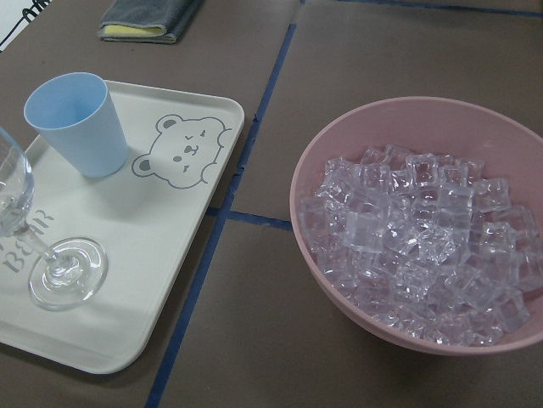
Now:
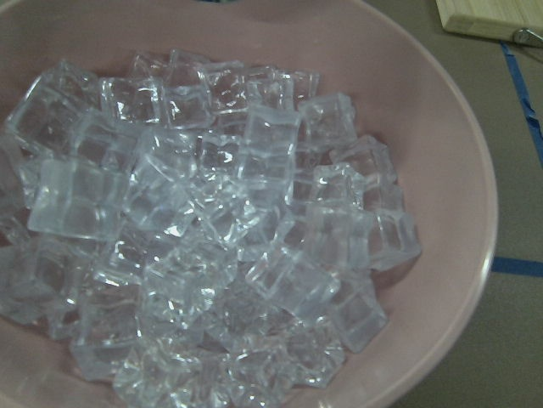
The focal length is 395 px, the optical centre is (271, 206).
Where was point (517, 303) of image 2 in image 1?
out of view
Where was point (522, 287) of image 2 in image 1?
out of view
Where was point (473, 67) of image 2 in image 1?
out of view
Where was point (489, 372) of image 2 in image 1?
out of view
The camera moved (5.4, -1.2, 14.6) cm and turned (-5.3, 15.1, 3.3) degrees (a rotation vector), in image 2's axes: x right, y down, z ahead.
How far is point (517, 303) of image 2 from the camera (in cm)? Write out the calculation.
Same point in image 1: out of view, so can't triangulate
Depth ≈ 23.2 cm
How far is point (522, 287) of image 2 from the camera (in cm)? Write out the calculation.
Same point in image 1: out of view, so can't triangulate
Depth ≈ 23.7 cm
